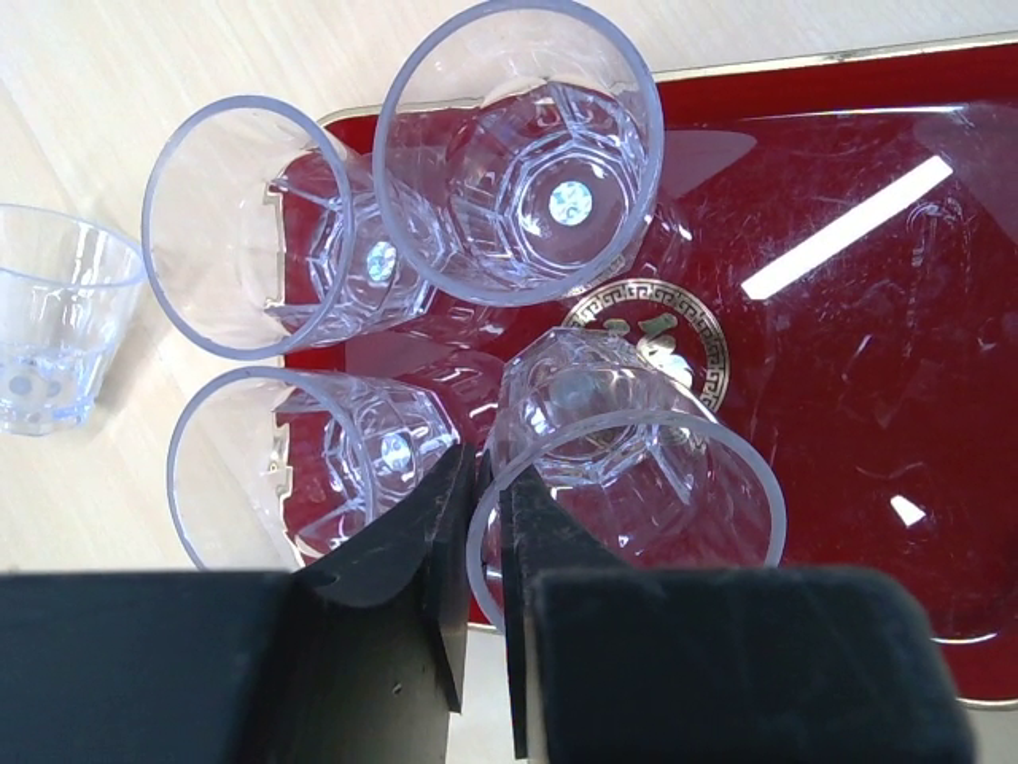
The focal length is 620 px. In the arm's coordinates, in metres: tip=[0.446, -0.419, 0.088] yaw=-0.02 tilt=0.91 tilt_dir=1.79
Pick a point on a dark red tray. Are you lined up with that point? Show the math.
Dark red tray: pixel (861, 366)
Going straight down, the gripper lands at: (550, 437)
Gap right in the picture ≈ 0.093 m
Gap up in the picture ≈ 0.022 m
Picture right, in the arm's axes = (cos(yaw), sin(yaw)) = (cos(-0.02), sin(-0.02)) = (1.000, -0.020)
Picture up, in the arm's axes = (-sin(yaw), cos(yaw)) = (0.020, 1.000)
Move = gap right · picture right + gap up · picture up = 0.093 · (1.000, -0.020) + 0.022 · (0.020, 1.000) = (0.093, 0.020) m
Goal = tip + move = (0.446, -0.419) + (0.093, 0.020) = (0.539, -0.399) m
Length of the move = √(0.093² + 0.020²) = 0.095 m
Lined up (within 0.02 m)? 0.095 ≥ 0.02, so no
